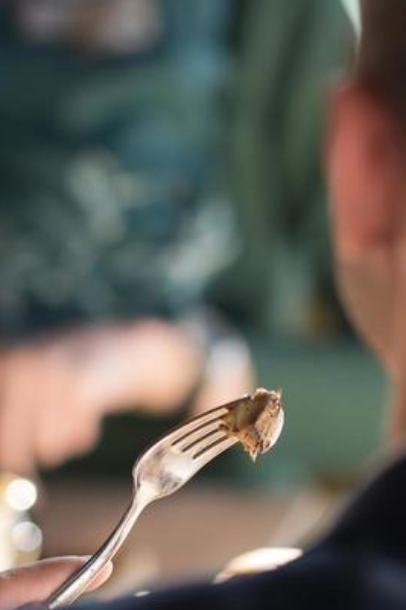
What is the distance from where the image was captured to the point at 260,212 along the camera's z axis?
168 cm

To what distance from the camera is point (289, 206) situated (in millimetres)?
1706

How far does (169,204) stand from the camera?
1652 millimetres

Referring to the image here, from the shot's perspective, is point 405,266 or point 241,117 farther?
point 241,117

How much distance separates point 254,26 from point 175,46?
0.08 meters

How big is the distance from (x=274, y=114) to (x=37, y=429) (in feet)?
1.58

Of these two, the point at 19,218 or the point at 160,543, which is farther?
the point at 19,218

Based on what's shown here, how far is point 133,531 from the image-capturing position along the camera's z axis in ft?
4.29

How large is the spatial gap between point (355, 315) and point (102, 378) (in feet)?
2.23

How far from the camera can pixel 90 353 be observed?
1.40 m

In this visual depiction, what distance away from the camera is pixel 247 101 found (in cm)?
165

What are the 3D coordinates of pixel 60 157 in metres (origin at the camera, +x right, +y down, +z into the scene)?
(-0.14, -0.14, 1.63)

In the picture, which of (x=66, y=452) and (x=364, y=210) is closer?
(x=364, y=210)

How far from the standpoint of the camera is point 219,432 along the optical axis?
0.78 metres

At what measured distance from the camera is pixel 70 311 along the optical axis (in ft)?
5.36

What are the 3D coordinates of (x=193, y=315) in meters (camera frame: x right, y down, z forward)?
(-0.01, 0.01, 1.66)

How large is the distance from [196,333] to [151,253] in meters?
0.12

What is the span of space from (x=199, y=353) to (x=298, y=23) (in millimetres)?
348

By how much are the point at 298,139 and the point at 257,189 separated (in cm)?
7

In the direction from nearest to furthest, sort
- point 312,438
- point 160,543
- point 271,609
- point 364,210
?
point 271,609 → point 364,210 → point 160,543 → point 312,438

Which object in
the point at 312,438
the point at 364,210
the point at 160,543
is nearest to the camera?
the point at 364,210

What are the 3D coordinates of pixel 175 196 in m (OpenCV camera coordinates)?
(-0.03, -0.11, 1.66)

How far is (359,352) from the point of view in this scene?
5.13ft
